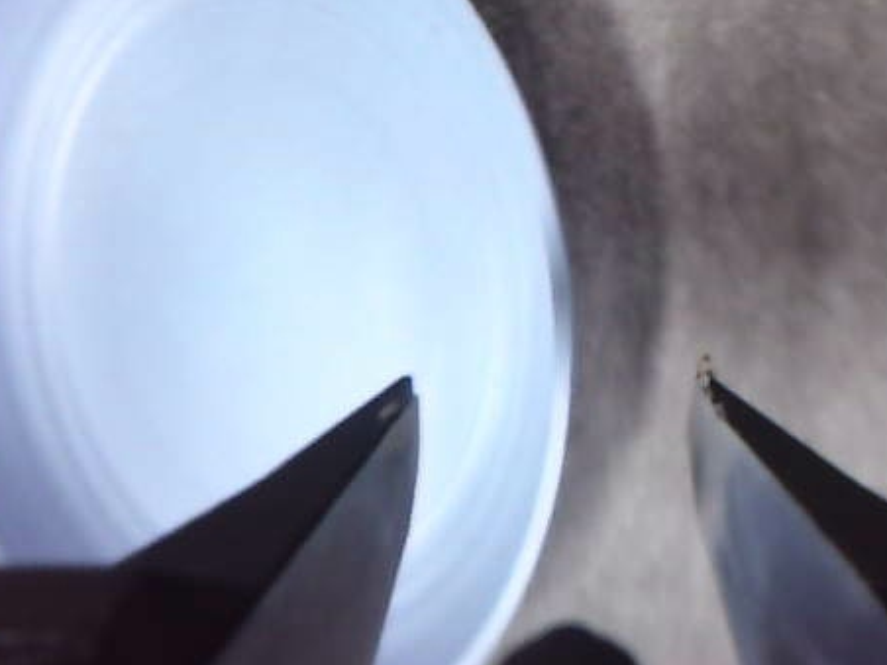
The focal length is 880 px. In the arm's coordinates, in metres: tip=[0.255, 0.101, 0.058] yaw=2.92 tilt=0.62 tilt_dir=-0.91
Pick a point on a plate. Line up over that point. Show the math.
Plate: pixel (236, 191)
Going straight down, the gripper lands at: (687, 389)
Offset right in the picture ≈ -0.111 m
Offset up in the picture ≈ 0.039 m
Picture right, in the arm's axes = (cos(yaw), sin(yaw)) = (cos(2.92), sin(2.92)) = (-0.976, 0.220)
Picture up, in the arm's axes = (-sin(yaw), cos(yaw)) = (-0.220, -0.976)
Move = offset right × picture right + offset up × picture up = -0.111 × (-0.976, 0.220) + 0.039 × (-0.220, -0.976) = (0.100, -0.062) m
New position = tip + move = (0.255, 0.101) + (0.100, -0.062) = (0.355, 0.039) m
Length of the move = √(0.100² + (-0.062)²) = 0.118 m
Lined up to begin with (within 0.02 m)? 0.118 ≥ 0.02, so no
